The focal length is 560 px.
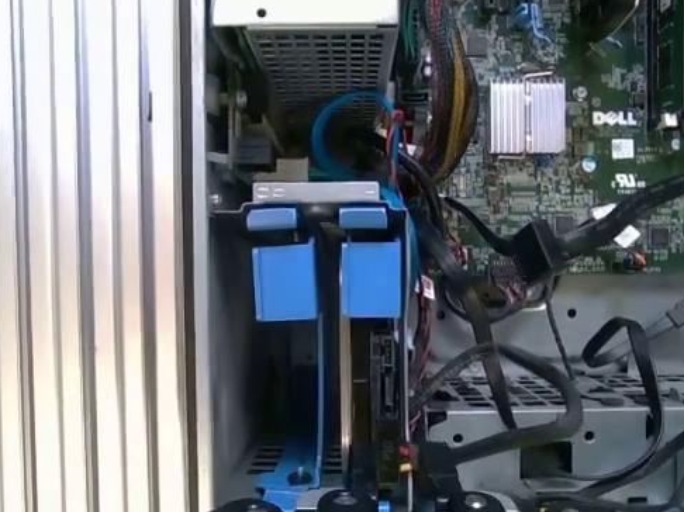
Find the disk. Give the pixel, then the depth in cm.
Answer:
[382, 373], 19.9 cm

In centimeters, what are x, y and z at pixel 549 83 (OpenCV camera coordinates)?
(12.0, -9.9, 32.3)

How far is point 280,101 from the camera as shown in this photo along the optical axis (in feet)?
0.838

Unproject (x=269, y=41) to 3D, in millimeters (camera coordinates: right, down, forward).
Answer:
(-25, -74, 199)

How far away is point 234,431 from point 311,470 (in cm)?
3.8

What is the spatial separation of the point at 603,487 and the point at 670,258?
0.161 metres

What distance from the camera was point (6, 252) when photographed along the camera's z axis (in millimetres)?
357

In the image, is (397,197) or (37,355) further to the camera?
(37,355)

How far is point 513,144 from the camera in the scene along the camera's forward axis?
0.325m

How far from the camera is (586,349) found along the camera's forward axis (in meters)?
0.308

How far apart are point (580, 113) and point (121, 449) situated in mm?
352

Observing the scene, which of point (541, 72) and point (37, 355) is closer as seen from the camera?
point (541, 72)

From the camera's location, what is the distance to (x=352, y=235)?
7.85 inches

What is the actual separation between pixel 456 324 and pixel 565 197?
0.324 feet

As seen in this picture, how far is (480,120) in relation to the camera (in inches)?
13.01

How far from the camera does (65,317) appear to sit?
355 millimetres

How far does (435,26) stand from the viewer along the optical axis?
0.838 feet

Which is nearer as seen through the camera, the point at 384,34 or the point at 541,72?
the point at 384,34
